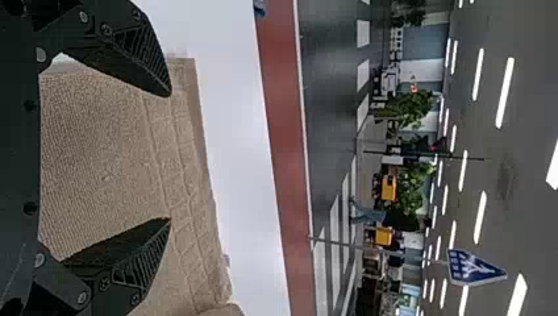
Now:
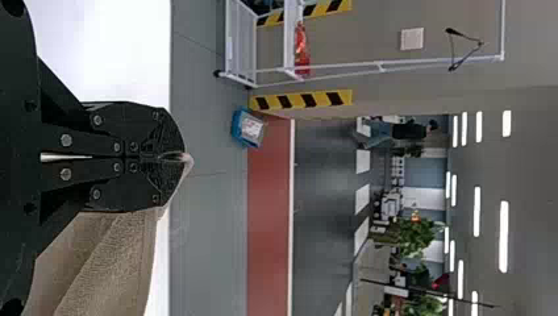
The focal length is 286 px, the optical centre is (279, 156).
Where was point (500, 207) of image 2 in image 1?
[506, 65]
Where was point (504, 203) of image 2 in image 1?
[510, 60]
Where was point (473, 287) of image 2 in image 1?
[465, 147]
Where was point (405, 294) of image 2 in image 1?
[401, 162]
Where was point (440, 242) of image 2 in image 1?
[435, 113]
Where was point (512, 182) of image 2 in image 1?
[524, 35]
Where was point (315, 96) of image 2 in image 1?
out of view
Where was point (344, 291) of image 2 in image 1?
[349, 163]
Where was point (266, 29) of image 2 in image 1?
out of view
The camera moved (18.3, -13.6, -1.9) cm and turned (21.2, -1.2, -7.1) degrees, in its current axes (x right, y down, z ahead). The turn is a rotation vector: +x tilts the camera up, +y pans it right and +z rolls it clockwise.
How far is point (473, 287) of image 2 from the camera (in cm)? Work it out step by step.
Match in image 1: (465, 147)
Lens distortion: small
Without the rotation = (465, 147) rotated by (-21.2, 1.2, 7.1) degrees = (481, 284)
Parallax in x = 481 - 473 = 8 px, too small to triangulate
Depth by eye ≈ 721.4 cm
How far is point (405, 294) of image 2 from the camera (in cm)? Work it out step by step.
Match in image 1: (401, 162)
Lens distortion: small
Without the rotation = (401, 162) rotated by (-21.2, 1.2, 7.1) degrees = (411, 292)
Parallax in x = 411 - 405 = 6 px, too small to triangulate
Depth by eye ≈ 1109.9 cm
